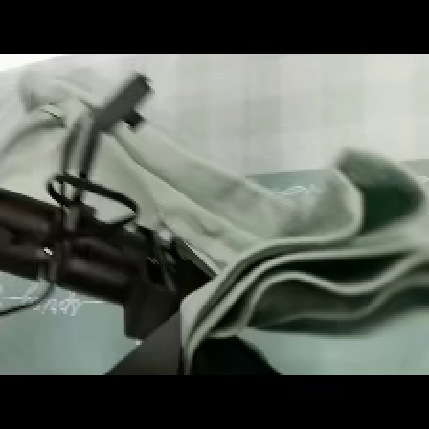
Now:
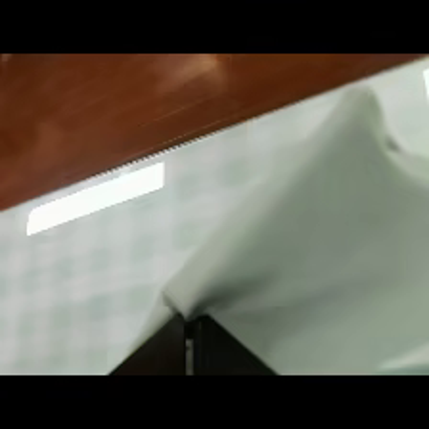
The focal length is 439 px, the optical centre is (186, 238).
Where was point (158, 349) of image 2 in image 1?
on the gripper
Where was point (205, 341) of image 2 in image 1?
on the gripper
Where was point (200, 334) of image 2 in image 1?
on the gripper
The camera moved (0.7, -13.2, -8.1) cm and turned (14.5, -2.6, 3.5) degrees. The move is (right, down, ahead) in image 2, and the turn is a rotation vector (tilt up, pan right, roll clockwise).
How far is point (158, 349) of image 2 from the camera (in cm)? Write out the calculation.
Same point in image 1: it moves with the camera, so can't triangulate
Estimated depth: about 14.9 cm
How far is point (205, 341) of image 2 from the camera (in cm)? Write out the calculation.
Same point in image 1: it moves with the camera, so can't triangulate
Estimated depth: about 16.0 cm
